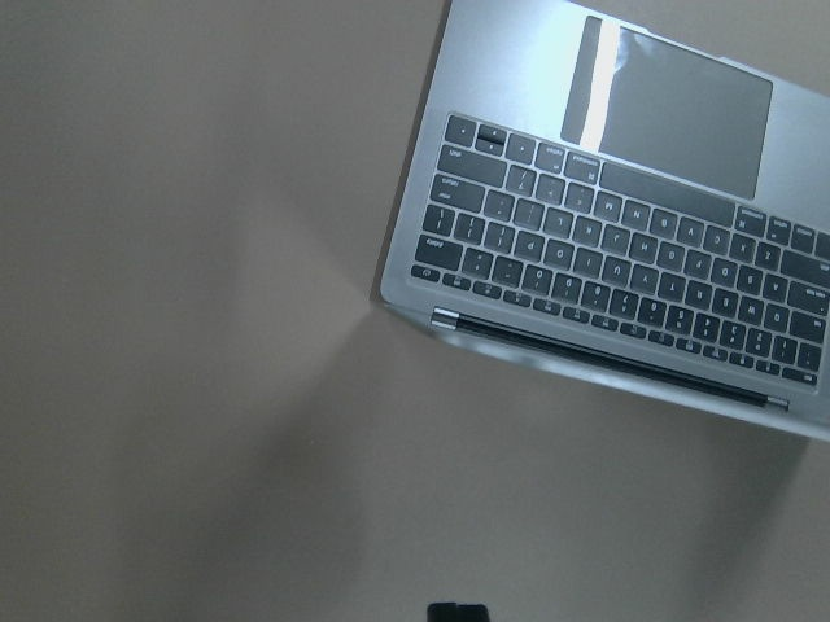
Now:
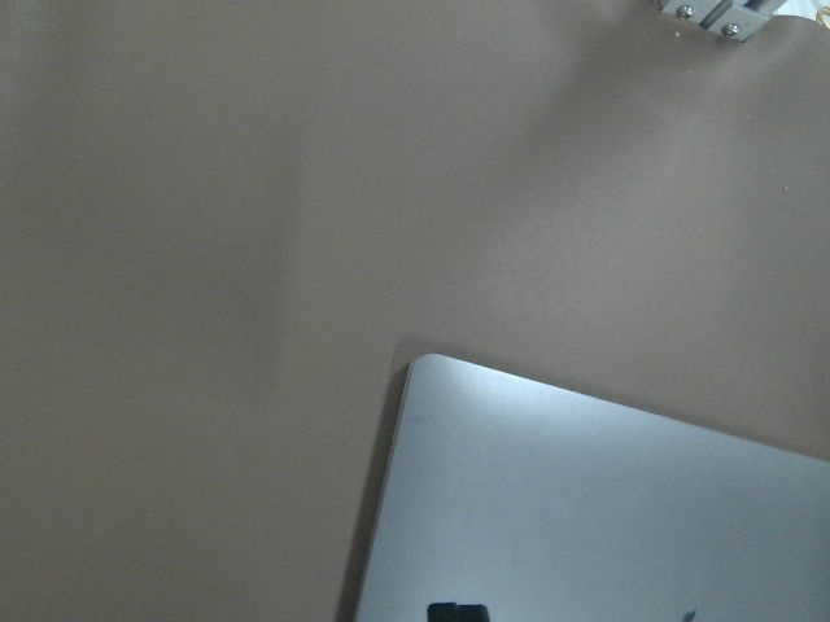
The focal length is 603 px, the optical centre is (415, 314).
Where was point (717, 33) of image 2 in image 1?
out of view
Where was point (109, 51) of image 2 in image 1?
out of view
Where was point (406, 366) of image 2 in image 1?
out of view
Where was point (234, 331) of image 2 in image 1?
out of view
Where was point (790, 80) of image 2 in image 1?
out of view
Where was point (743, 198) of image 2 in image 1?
out of view
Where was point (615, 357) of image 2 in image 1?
out of view
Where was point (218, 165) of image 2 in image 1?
out of view
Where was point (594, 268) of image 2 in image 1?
out of view
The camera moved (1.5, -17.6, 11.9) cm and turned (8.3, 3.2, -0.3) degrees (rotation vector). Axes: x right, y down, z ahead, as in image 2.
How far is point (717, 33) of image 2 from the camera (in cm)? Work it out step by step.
Match in image 1: out of view, so can't triangulate
Depth ≈ 37.0 cm
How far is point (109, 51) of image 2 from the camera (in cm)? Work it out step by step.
Match in image 1: out of view, so can't triangulate
Depth ≈ 28.5 cm
